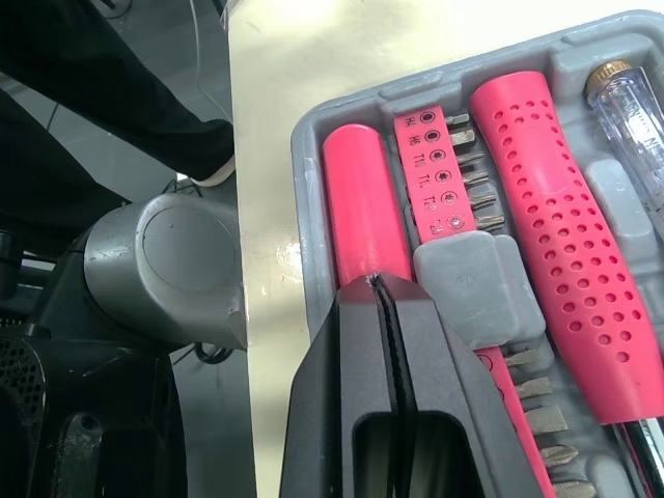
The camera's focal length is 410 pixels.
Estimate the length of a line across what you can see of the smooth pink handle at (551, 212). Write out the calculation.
Physical span ~ 9.8 cm
Opposite edges: (494, 78), (640, 418)
Apparent span = sqrt((640 - 494)**2 + (418 - 78)**2) = 370 px
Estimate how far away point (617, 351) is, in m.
0.09
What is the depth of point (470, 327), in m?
0.10
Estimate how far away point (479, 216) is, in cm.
11.9
